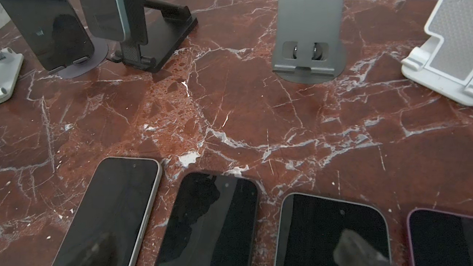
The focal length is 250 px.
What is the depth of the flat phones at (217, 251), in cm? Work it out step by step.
Actual size ≈ 7.1 cm
Endpoints: (161, 243), (250, 257)
Size in pixels = √((250 - 161)² + (257 - 243)²) = 90 px
Depth = focal length × actual size / size in pixels = 250 × 7.1 / 90 = 19.7 cm
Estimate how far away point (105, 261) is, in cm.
8.5
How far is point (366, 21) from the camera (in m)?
0.31
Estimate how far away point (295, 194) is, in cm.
19.3
